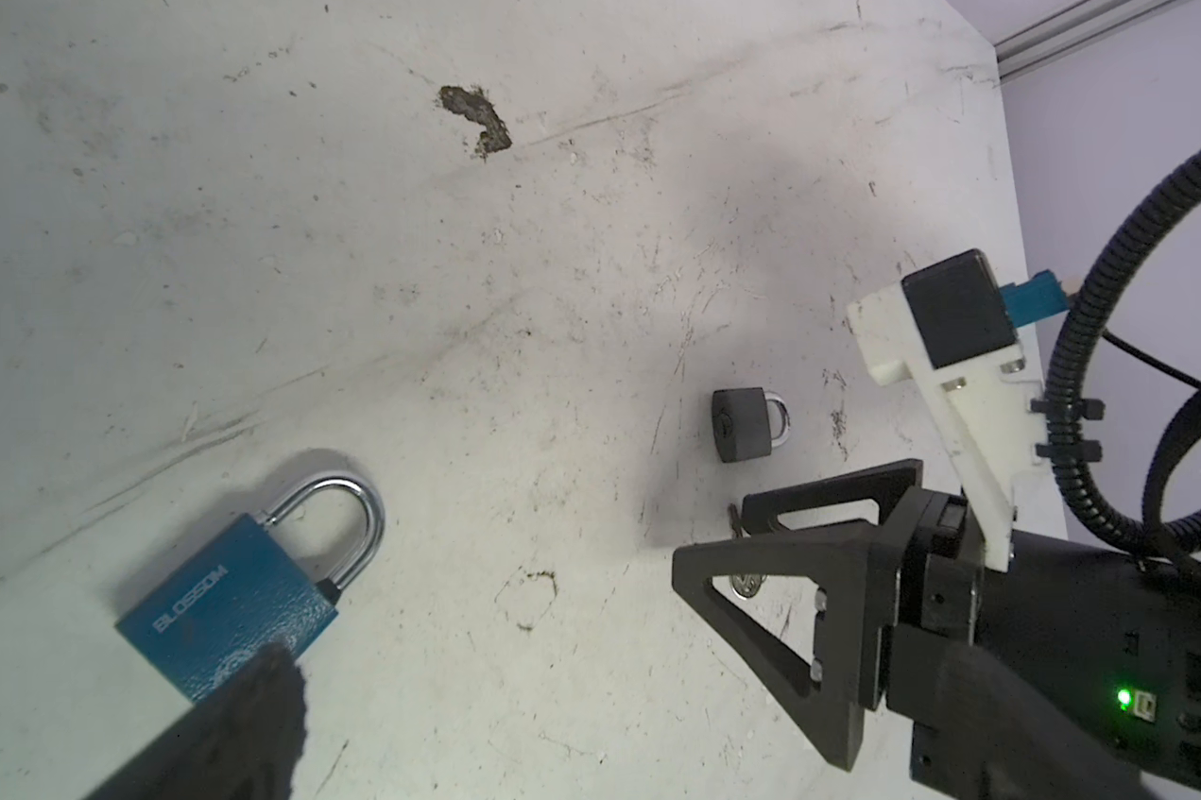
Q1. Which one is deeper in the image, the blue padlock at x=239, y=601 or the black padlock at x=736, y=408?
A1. the black padlock

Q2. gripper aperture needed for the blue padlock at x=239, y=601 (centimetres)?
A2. 3.6 centimetres

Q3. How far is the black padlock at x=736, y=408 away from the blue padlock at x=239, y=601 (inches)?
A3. 8.1 inches

